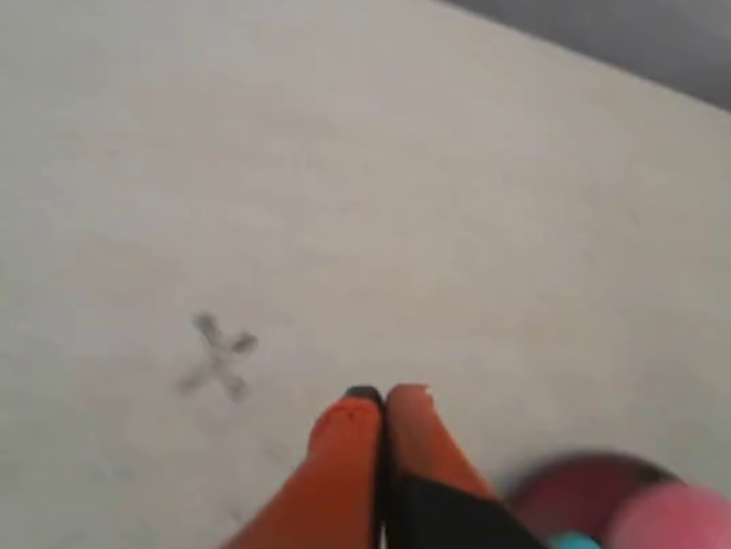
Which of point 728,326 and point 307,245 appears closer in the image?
point 307,245

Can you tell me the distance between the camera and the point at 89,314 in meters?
0.278

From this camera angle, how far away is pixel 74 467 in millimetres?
251

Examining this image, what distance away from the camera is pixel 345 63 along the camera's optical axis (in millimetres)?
437

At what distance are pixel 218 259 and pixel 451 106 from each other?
0.754 feet

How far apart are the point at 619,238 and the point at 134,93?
353 millimetres

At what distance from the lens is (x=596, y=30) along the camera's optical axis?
77.1 cm

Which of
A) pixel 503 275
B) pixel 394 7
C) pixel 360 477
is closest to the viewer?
pixel 360 477

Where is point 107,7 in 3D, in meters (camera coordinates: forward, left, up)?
(0.360, 0.137, 0.142)

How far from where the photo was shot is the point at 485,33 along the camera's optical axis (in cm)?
54.4

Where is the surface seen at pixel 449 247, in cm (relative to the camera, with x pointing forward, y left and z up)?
(40.5, -5.1, 1.7)

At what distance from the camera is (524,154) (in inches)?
19.37

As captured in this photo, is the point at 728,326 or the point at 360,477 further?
the point at 728,326

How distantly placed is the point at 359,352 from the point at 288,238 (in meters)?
0.069

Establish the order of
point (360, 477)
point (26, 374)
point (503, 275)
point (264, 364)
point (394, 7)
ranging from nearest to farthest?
point (360, 477) → point (26, 374) → point (264, 364) → point (503, 275) → point (394, 7)

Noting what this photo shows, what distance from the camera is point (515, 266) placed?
0.428 m

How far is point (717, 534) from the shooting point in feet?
1.039

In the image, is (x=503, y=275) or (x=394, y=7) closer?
(x=503, y=275)

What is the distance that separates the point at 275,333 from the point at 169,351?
51 mm

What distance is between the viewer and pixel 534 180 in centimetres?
48.2

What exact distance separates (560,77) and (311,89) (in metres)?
0.265

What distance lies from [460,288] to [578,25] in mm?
503

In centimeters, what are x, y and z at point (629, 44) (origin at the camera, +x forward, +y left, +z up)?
(79.4, -31.4, 27.4)
